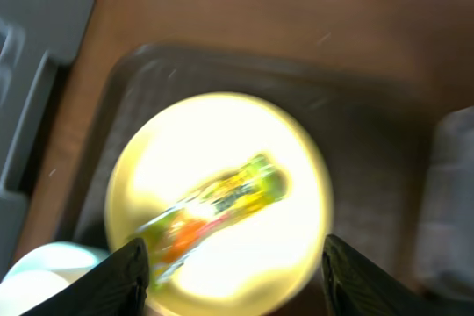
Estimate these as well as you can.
<question>What's the left-right, up-down, front-back correction to get the jaws on the dishwasher rack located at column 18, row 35?
A: 20.0 cm to the right, 6.5 cm up, 21.5 cm forward B: 20.0 cm to the left, 6.5 cm up, 21.5 cm forward C: 20.0 cm to the left, 6.5 cm down, 21.5 cm forward D: 20.0 cm to the right, 6.5 cm down, 21.5 cm forward</question>
<answer>B</answer>
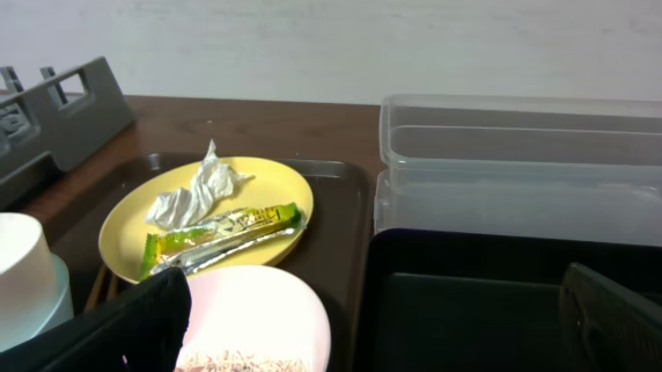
<question>What's the left-right, up-down, front-back correction to get the jaws on the white bowl located at column 258, row 314?
A: 7.4 cm to the left, 12.7 cm up, 11.4 cm forward B: 7.4 cm to the right, 12.7 cm down, 11.4 cm forward C: 7.4 cm to the right, 12.7 cm up, 11.4 cm forward D: 7.4 cm to the left, 12.7 cm down, 11.4 cm forward</question>
<answer>D</answer>
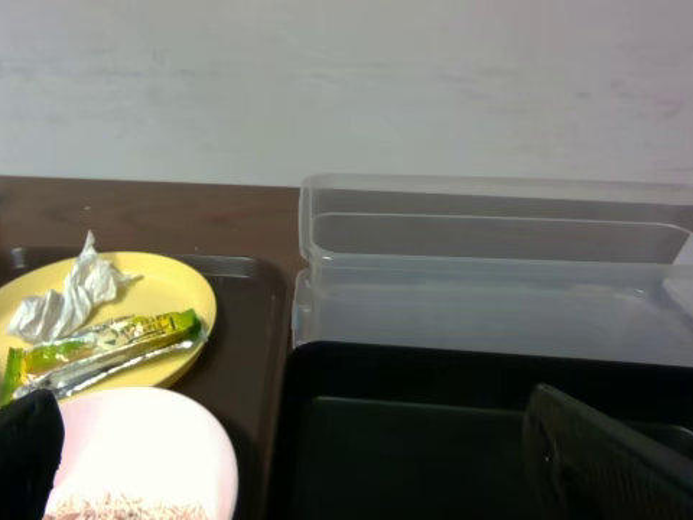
<question>What's the left-right, up-down, front-back correction to get the jaws on the white bowl located at column 147, row 448?
A: 7.3 cm to the right, 12.7 cm up, 11.4 cm forward B: 7.3 cm to the right, 12.7 cm down, 11.4 cm forward C: 7.3 cm to the left, 12.7 cm up, 11.4 cm forward D: 7.3 cm to the left, 12.7 cm down, 11.4 cm forward</question>
<answer>D</answer>
